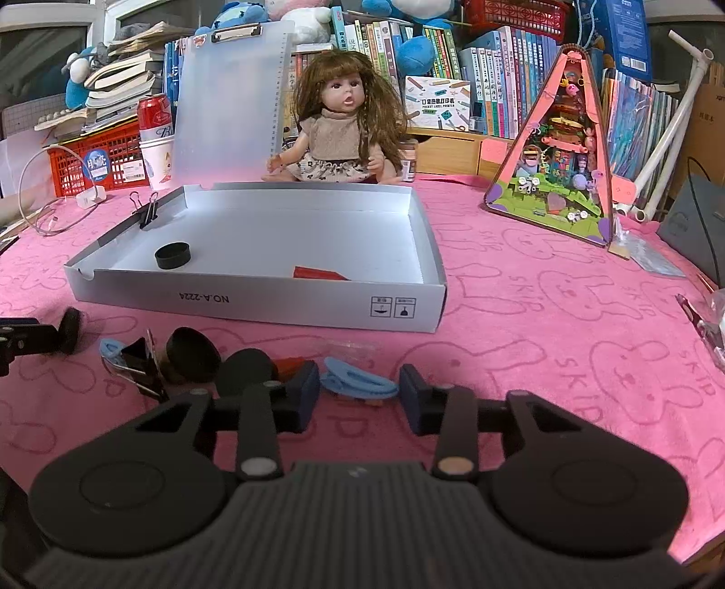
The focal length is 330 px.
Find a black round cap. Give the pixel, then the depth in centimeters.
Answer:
[172, 255], 27.5 centimeters

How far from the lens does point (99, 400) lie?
0.145 metres

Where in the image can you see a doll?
[340, 132]

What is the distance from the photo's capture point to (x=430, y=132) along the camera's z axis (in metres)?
0.543

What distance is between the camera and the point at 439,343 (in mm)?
204

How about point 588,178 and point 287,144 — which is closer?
point 588,178

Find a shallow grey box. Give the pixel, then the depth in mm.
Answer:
(254, 303), 206 mm

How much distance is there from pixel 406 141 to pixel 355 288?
1.327ft

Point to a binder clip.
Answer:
(147, 210)

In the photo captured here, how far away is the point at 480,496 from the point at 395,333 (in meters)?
0.165

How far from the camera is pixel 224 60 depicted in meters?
0.479

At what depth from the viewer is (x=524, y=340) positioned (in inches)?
8.10

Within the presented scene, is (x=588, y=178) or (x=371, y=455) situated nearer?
(x=371, y=455)

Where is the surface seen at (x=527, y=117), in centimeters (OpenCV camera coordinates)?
(20.8, -21.1, 33.9)

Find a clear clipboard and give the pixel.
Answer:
(226, 104)

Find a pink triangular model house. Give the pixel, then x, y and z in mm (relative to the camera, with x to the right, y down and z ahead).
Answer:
(557, 163), at (258, -162, 362)

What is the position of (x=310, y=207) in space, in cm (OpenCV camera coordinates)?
(-5.7, -9.7, 39.3)

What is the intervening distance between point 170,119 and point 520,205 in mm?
605

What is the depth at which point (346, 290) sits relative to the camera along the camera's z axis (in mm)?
197

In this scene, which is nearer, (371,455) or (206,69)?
(371,455)

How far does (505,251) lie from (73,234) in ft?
1.889

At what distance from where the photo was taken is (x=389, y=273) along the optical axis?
0.273 metres

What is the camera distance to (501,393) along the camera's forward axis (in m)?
0.167
